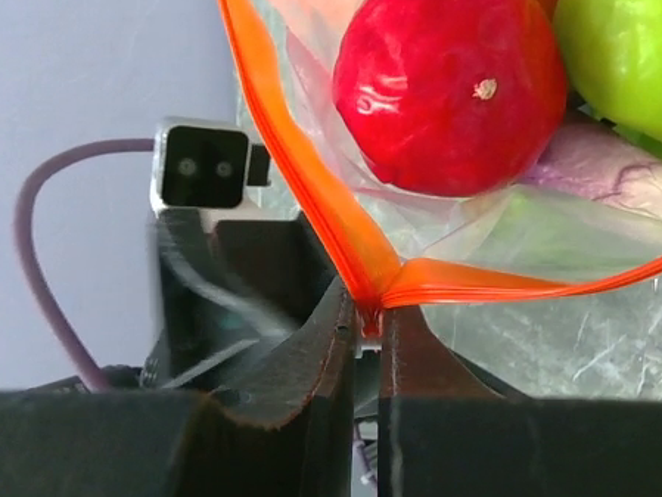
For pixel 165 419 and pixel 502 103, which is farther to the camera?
pixel 502 103

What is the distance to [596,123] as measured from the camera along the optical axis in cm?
21.1

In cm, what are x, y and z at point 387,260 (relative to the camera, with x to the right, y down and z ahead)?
(1.5, 0.3, 15.0)

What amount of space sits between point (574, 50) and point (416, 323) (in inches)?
5.12

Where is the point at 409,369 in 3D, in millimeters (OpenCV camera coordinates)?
(12, 18, 88)

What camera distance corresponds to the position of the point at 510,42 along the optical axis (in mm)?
161

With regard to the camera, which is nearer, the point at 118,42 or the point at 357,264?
the point at 357,264

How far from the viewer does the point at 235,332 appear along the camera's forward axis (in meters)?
0.210

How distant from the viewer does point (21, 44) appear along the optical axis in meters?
0.570

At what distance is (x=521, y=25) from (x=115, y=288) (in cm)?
61.2

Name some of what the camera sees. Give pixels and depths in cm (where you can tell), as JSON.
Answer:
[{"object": "red fruit", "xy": [450, 77], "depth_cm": 15.9}, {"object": "orange-red zipper", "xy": [279, 151]}]

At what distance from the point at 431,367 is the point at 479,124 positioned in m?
0.097

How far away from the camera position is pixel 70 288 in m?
0.660

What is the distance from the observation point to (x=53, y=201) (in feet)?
2.055

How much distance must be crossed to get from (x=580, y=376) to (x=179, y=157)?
0.262m

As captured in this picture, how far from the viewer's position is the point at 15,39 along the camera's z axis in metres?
0.567

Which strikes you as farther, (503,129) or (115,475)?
(503,129)

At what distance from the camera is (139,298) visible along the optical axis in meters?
0.704
